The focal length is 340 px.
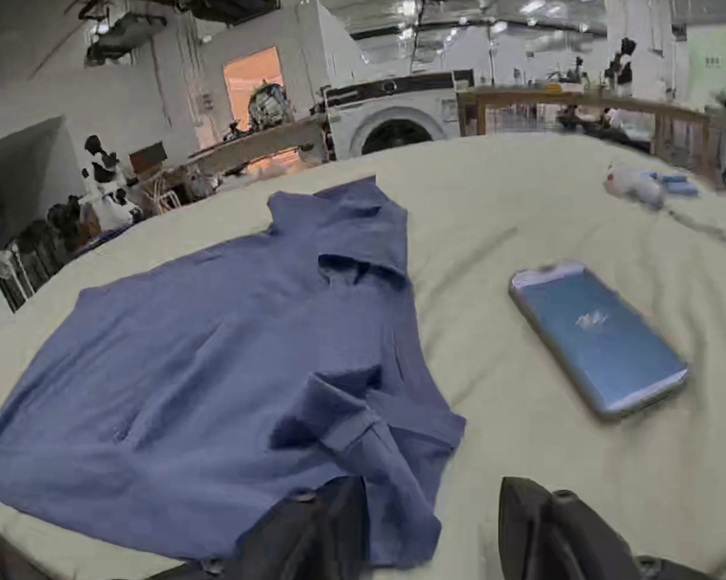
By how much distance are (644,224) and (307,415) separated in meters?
0.416

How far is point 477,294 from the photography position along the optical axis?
26.6 cm

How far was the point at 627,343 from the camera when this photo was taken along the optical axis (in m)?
0.168

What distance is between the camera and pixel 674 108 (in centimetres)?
111.1

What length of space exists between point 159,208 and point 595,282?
193.74 inches

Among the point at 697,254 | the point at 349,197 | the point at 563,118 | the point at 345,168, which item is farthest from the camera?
the point at 563,118

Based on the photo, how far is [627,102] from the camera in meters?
1.179

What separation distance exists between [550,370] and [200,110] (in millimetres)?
7074

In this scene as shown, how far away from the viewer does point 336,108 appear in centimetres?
142.9

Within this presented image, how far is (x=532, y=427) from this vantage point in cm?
15.5

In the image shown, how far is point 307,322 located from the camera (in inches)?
10.79

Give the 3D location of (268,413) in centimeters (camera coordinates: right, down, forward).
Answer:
(-6.4, 7.8, 20.5)

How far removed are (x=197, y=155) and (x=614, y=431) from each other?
6.797 feet

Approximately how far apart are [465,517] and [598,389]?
0.105 meters

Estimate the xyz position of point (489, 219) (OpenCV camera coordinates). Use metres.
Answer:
(0.151, -0.089, 0.385)

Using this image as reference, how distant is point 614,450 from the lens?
0.125 meters

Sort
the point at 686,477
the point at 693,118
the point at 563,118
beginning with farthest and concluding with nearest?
the point at 563,118, the point at 693,118, the point at 686,477

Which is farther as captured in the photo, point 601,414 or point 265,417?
point 265,417

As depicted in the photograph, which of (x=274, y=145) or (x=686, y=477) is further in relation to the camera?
(x=274, y=145)

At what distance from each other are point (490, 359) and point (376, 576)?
0.149m

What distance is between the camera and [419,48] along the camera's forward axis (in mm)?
6420

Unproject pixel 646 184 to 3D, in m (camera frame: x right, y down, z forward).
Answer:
(0.392, -0.171, 0.350)

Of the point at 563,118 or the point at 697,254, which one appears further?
the point at 563,118
